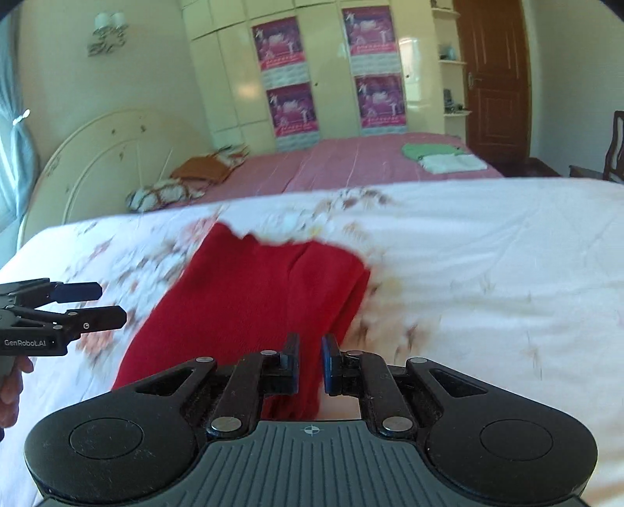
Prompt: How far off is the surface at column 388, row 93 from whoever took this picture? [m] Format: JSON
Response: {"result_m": 2.02}

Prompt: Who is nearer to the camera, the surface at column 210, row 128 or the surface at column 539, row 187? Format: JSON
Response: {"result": "surface at column 539, row 187"}

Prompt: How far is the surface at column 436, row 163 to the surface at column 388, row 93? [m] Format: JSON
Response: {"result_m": 1.29}

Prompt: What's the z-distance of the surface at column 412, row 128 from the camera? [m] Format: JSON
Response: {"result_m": 2.17}

